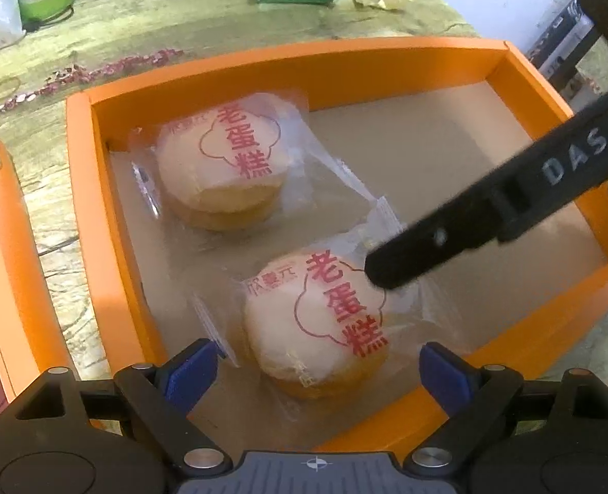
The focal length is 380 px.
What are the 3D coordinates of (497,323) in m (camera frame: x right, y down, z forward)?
(0.127, 0.050, 0.228)

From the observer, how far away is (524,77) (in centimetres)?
29.7

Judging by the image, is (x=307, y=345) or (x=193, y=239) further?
(x=193, y=239)

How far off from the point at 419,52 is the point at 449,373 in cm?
25.3

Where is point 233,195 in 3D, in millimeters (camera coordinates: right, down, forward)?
(-36, -26, 191)

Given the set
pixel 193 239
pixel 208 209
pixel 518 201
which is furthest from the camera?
pixel 193 239

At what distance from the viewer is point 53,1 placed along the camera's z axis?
0.910 feet

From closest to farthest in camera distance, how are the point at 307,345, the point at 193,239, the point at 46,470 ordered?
the point at 46,470
the point at 307,345
the point at 193,239

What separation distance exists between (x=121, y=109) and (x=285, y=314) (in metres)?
0.155

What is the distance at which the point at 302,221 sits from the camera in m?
0.232

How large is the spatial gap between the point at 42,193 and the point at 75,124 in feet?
0.224

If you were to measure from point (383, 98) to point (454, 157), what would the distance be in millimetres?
75

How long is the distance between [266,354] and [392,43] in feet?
0.776

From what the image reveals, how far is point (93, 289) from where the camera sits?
0.476ft

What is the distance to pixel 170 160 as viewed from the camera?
0.193 metres

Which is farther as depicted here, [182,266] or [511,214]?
[182,266]

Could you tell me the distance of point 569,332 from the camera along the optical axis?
0.178 metres

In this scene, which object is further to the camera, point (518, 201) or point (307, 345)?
point (307, 345)

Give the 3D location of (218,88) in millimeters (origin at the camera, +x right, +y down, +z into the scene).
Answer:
(-54, -100, 225)

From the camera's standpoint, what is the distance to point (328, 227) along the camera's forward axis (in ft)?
0.769

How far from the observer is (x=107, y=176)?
0.188 m

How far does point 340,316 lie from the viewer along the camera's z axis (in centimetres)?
16.7

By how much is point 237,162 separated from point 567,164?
0.501ft
